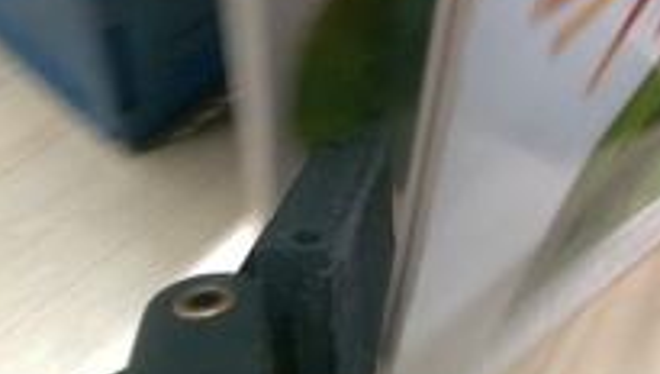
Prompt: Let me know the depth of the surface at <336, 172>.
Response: 85 millimeters

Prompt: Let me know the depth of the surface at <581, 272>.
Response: 148 millimeters

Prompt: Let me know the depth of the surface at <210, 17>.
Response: 135 millimeters

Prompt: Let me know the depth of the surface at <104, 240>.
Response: 145 millimeters

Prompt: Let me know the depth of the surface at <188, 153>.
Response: 155 millimeters

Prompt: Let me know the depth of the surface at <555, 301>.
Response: 146 millimeters

